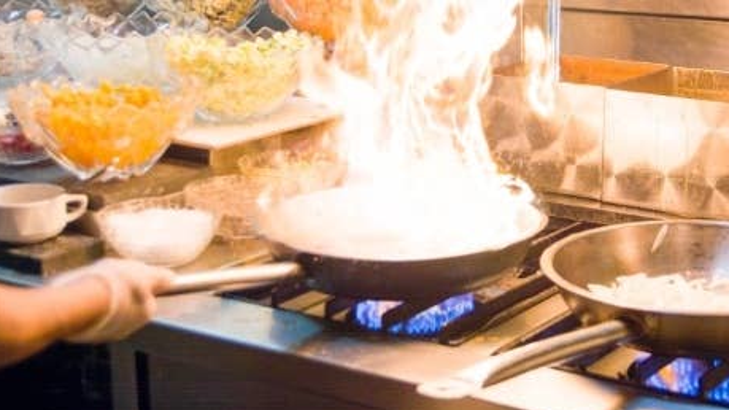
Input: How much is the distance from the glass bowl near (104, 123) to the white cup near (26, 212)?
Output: 17 cm.
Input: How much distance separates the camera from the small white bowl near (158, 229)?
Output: 281 cm.
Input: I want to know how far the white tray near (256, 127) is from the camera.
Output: 307 cm.
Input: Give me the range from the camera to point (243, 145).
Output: 308 cm.
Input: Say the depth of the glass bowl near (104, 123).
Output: 290 cm.
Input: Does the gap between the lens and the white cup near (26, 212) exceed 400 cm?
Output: No.
